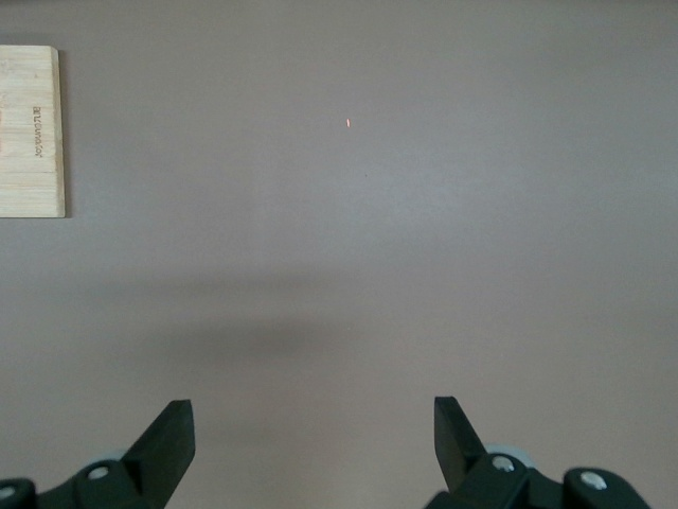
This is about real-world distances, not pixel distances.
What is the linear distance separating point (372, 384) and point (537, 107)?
47.5cm

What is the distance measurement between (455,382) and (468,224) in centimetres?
23.9

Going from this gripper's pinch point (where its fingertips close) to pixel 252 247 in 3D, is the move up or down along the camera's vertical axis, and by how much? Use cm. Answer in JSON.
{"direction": "up", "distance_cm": 7.2}

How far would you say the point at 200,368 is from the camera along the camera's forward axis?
2.028 ft

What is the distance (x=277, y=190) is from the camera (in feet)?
1.97

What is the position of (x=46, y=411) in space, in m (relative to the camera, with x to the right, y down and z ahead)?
(-0.453, 0.239, 0.622)

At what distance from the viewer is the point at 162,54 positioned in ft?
1.93

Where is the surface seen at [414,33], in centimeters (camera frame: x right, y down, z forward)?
(10.5, -32.0, 58.5)

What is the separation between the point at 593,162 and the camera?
0.60m

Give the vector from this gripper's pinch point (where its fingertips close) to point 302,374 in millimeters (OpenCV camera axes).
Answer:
(-48, 119, 455)

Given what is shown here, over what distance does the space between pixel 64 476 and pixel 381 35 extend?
81.9cm

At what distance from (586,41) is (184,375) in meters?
0.77

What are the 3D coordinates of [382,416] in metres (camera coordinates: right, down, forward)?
(0.063, 0.243, 0.622)

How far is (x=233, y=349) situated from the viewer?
0.62 meters

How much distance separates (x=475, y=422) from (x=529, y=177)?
0.38 metres

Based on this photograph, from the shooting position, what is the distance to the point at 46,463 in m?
0.63

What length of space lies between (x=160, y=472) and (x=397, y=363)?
52.2 centimetres

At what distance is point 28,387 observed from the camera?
24.39 inches

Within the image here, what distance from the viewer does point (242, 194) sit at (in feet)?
1.97

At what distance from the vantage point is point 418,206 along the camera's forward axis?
1.975 feet

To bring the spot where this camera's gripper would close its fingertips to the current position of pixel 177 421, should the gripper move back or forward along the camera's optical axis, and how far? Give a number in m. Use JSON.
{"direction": "back", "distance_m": 0.028}

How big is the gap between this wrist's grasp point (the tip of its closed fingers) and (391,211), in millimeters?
464
